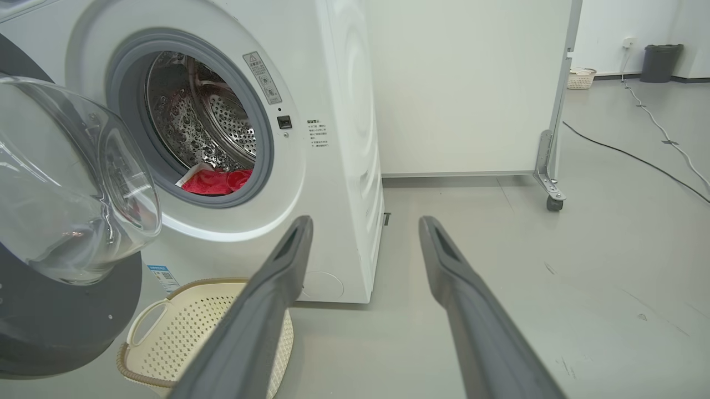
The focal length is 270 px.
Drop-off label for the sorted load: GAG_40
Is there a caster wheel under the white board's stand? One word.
Yes
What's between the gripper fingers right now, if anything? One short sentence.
The gripper isn't holding anything.
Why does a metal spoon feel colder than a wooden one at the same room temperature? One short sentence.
Metal conducts heat away from your hand faster than wood does.
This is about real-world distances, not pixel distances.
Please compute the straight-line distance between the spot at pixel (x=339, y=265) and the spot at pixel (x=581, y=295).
53.0 cm
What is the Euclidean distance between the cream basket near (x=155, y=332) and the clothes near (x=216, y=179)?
32.0 cm
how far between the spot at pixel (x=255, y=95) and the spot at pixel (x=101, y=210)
25.3 cm
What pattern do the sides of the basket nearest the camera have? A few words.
Rows of small holes
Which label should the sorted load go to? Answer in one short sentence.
The sorted load should go to GAG_40.
